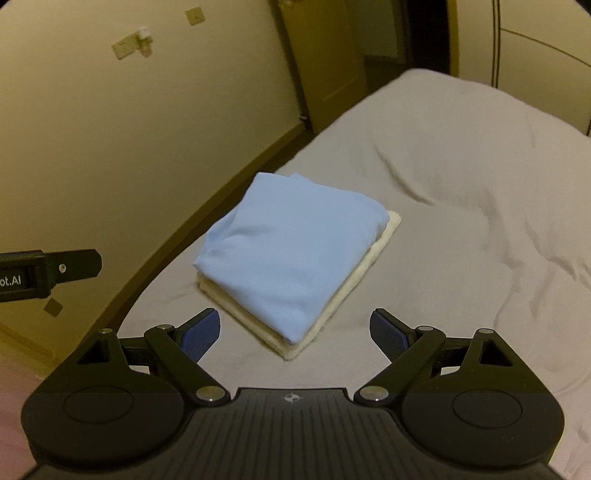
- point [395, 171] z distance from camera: 54 centimeters.
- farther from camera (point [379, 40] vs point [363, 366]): Point [379, 40].
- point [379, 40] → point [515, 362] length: 300 centimeters.
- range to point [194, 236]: 141 centimeters.
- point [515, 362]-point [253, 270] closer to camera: Point [515, 362].
